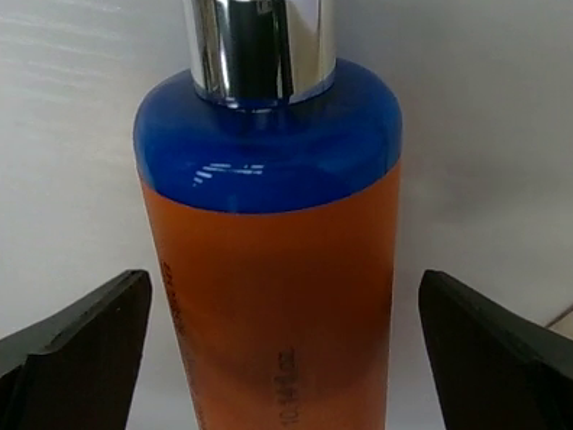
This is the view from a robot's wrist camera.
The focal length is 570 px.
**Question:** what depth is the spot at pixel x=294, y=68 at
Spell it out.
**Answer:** Ten centimetres.

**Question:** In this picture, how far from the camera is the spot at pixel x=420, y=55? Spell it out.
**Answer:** Fourteen centimetres.

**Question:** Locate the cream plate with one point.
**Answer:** Not in frame.

